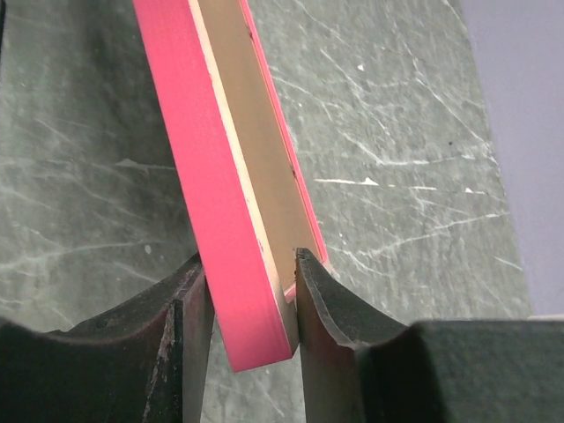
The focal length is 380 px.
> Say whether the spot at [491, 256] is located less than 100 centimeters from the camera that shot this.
Yes.
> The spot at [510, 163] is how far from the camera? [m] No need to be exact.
The spot at [510, 163] sits about 0.64 meters away.
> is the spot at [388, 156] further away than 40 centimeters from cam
Yes.
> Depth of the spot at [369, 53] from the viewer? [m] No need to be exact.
0.58 meters or so.
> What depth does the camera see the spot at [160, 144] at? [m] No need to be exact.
Roughly 0.40 meters.
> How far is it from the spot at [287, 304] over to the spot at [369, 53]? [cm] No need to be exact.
About 54 centimeters apart.
